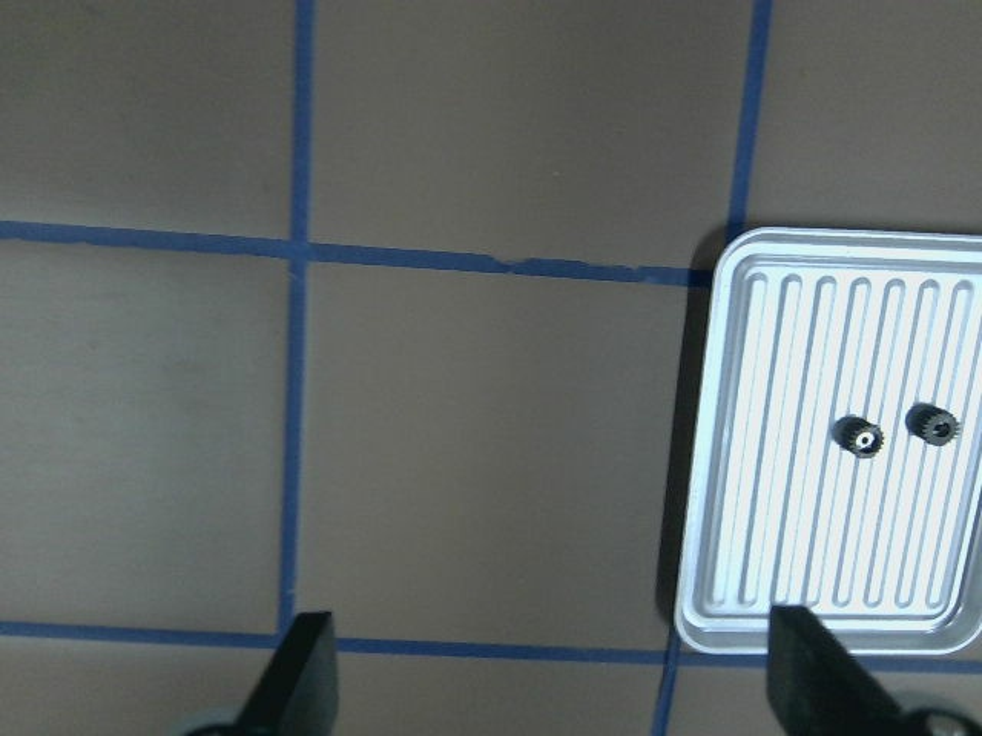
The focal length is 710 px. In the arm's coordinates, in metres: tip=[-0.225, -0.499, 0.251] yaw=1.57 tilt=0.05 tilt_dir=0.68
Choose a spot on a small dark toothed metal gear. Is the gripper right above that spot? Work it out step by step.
Small dark toothed metal gear: at (929, 422)
Spot straight below the gripper: (500, 400)
Gap right in the picture ≈ 0.247 m
Gap up in the picture ≈ -0.019 m
Picture right, in the arm's axes = (cos(yaw), sin(yaw)) = (cos(1.57), sin(1.57)) = (0.001, 1.000)
Picture up, in the arm's axes = (-sin(yaw), cos(yaw)) = (-1.000, 0.001)
Move = gap right × picture right + gap up × picture up = 0.247 × (0.001, 1.000) + (-0.019) × (-1.000, 0.001) = (0.019, 0.247) m
Target = tip + move = (-0.225, -0.499) + (0.019, 0.247) = (-0.206, -0.252) m
Distance to move = √(0.019² + 0.247²) = 0.248 m
Lined up (within 0.02 m)? 0.248 ≥ 0.02, so no
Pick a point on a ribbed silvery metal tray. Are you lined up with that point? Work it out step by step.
Ribbed silvery metal tray: at (837, 322)
Spot straight below the gripper: (500, 400)
Gap right in the picture ≈ 0.194 m
Gap up in the picture ≈ 0.040 m
Picture right, in the arm's axes = (cos(yaw), sin(yaw)) = (cos(1.57), sin(1.57)) = (0.001, 1.000)
Picture up, in the arm's axes = (-sin(yaw), cos(yaw)) = (-1.000, 0.001)
Move = gap right × picture right + gap up × picture up = 0.194 × (0.001, 1.000) + 0.040 × (-1.000, 0.001) = (-0.040, 0.194) m
Target = tip + move = (-0.225, -0.499) + (-0.040, 0.194) = (-0.265, -0.305) m
Distance to move = √((-0.040)² + 0.194²) = 0.198 m
Lined up (within 0.02 m)? 0.198 ≥ 0.02, so no
